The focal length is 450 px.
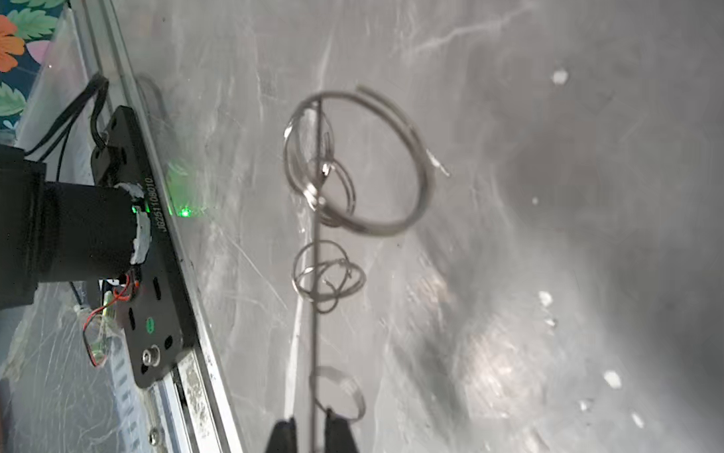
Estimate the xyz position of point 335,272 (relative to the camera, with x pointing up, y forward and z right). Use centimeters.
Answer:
(-2.0, 21.4, -1.3)

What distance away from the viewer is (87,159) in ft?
1.289

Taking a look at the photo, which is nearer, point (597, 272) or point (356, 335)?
point (597, 272)

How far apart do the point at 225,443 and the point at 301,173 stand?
5.98 inches

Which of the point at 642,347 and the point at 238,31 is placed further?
the point at 238,31

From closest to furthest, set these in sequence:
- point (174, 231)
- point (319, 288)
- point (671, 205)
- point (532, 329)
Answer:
point (671, 205), point (532, 329), point (319, 288), point (174, 231)

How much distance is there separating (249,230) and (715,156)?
200mm

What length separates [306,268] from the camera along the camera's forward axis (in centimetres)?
22.5

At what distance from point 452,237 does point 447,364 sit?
4.6 cm

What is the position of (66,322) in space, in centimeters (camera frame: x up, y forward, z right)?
(-8.3, 39.0, -27.3)

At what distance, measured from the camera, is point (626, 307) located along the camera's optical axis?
0.487ft

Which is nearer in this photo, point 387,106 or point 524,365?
point 524,365

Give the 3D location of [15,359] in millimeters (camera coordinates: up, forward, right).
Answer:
(-141, 472, -390)

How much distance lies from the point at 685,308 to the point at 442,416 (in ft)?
0.284

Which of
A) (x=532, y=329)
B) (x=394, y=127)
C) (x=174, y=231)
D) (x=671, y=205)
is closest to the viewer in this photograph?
(x=671, y=205)

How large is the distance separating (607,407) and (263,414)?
0.160 meters

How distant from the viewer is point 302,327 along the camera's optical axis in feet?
0.740

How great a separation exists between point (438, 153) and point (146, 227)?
8.37 inches

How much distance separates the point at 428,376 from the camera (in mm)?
186

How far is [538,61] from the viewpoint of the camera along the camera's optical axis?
0.164 m

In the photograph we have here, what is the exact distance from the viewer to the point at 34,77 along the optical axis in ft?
1.664

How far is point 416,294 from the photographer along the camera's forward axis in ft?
0.623

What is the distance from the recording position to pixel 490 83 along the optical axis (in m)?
0.173
